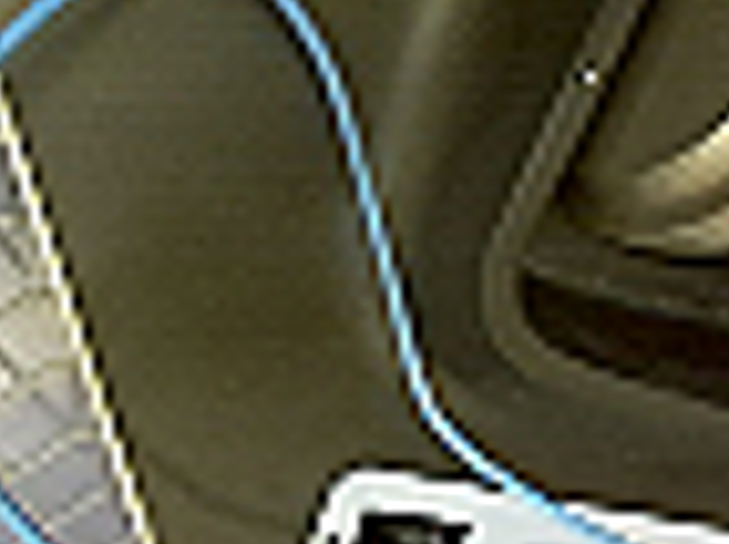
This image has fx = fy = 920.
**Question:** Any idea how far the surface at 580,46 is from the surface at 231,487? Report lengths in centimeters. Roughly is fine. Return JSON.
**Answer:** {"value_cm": 16}

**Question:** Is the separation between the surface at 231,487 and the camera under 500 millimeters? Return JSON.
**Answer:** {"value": true}

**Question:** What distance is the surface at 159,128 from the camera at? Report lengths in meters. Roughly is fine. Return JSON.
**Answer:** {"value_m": 0.24}

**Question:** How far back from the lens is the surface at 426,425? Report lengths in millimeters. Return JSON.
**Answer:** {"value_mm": 294}

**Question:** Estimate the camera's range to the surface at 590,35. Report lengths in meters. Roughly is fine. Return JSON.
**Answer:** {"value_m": 0.24}

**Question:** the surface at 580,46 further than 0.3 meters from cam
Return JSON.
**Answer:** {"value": false}

